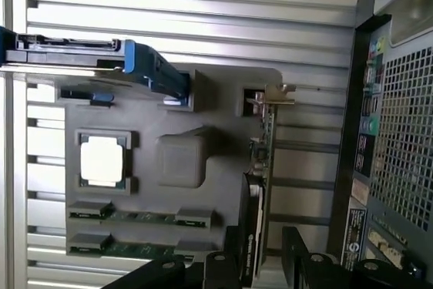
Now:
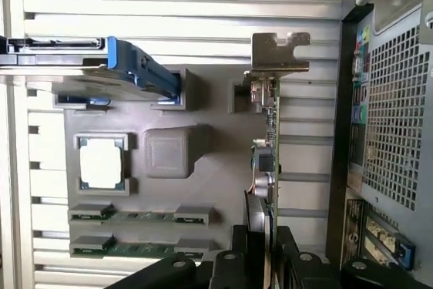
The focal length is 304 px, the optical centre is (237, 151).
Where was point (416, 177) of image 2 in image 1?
[431, 198]
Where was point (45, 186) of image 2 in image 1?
[41, 181]
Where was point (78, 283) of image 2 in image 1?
[73, 281]
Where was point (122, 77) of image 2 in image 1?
[135, 80]
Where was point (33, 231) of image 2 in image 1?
[28, 226]
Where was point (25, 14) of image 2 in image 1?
[28, 1]
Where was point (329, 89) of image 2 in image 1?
[338, 97]
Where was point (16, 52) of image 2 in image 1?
[26, 48]
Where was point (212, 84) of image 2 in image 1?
[221, 86]
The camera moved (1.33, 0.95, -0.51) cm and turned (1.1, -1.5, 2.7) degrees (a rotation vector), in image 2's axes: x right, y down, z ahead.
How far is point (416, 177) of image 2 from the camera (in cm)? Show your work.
Same point in image 1: (431, 198)
Lens distortion: small
With the camera's turn undone = (431, 198) rotated by (-1.1, 1.5, -2.7) degrees = (445, 195)
Shift in x = 445 - 416 = 29 px
Pixels from centre = 445 - 237 = 208 px
Depth = (focal length × move right - pixels from centre × move ahead) / shift = (304 × 1.33 - 208 × (-0.51)) / 29 = (404.32 - (-106.08)) / 29 = 510.4 / 29 = 17.6 cm
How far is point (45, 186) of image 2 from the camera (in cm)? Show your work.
Same point in image 1: (41, 181)
Lens distortion: small
With the camera's turn undone = (41, 181) rotated by (-1.1, 1.5, -2.7) degrees = (53, 195)
Shift in y = 195 - 186 = 9 px, too small to triangulate
Depth ≈ 33.6 cm
